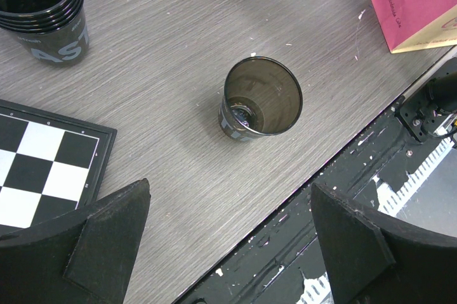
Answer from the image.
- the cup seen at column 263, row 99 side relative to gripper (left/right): right
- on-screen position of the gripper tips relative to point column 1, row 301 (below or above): above
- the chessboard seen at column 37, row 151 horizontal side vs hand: left
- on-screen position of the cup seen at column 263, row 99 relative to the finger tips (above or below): above
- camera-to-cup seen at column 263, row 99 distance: 35.1 cm
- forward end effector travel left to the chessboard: 10.2 cm
